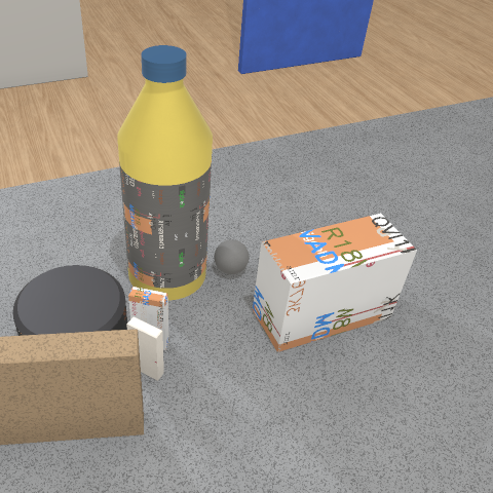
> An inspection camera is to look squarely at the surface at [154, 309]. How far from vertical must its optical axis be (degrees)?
90
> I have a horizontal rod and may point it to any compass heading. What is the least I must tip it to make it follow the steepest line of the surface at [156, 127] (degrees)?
61
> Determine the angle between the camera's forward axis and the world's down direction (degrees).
49
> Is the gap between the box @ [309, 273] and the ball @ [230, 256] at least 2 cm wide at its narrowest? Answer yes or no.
Yes.
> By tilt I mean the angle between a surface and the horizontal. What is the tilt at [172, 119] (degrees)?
61
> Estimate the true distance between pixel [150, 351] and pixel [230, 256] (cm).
12
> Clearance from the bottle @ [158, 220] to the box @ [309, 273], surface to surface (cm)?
5
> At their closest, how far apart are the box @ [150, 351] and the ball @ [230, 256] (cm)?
11
